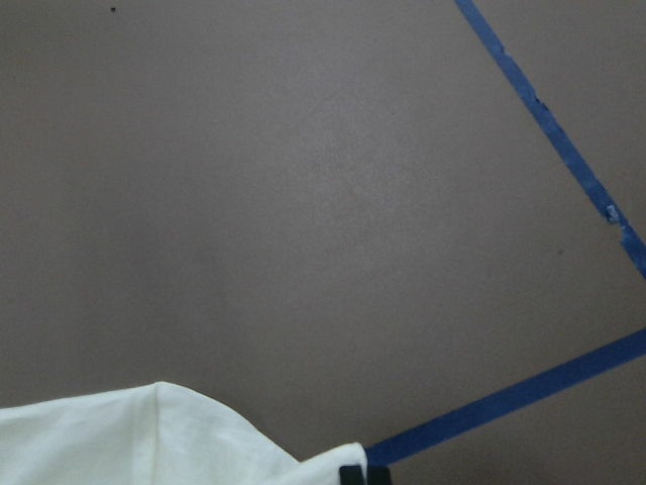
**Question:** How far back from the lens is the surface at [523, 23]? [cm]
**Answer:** about 28.7 cm

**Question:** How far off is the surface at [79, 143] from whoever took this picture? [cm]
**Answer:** about 28.5 cm

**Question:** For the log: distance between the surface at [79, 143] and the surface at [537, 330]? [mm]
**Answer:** about 278 mm

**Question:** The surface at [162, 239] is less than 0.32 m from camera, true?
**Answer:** yes

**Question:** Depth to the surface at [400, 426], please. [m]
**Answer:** about 0.210 m

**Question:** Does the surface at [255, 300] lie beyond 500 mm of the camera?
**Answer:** no

